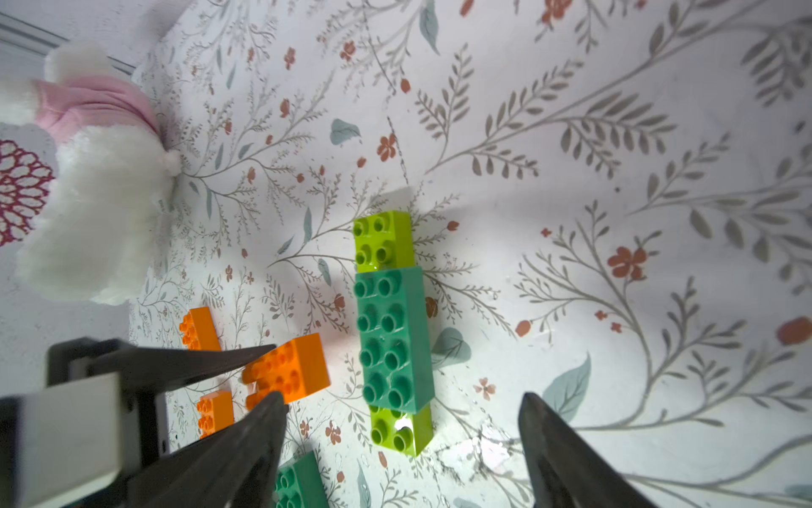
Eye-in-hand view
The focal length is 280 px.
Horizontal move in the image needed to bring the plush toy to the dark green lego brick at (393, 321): right.
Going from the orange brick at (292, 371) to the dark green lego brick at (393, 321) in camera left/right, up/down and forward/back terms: 6.1 centimeters to the right, 3.5 centimeters up and 3.1 centimeters back.
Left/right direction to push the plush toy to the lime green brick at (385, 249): right.
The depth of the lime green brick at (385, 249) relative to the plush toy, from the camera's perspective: closer.
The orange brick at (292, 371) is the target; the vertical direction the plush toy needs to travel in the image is down.
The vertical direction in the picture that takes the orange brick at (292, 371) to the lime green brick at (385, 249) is up.
